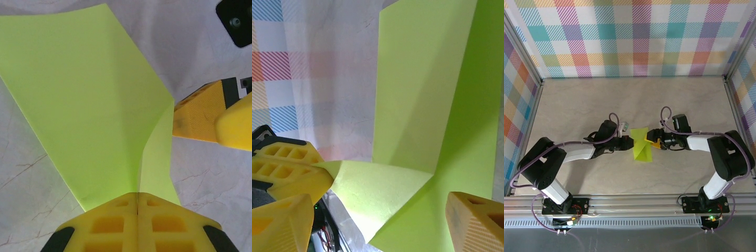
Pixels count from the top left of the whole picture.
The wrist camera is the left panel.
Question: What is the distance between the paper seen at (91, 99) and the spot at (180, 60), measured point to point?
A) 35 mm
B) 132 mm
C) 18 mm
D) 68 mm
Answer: B

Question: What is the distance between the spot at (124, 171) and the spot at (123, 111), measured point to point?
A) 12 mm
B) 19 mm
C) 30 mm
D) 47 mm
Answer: D

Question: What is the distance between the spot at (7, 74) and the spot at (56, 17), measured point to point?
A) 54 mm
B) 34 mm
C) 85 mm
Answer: A

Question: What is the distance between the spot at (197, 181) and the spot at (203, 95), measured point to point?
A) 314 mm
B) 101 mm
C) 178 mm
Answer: B

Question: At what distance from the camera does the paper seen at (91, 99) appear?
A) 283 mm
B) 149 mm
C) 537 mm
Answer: B

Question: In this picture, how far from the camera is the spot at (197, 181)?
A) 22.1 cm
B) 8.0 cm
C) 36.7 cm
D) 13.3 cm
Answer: A

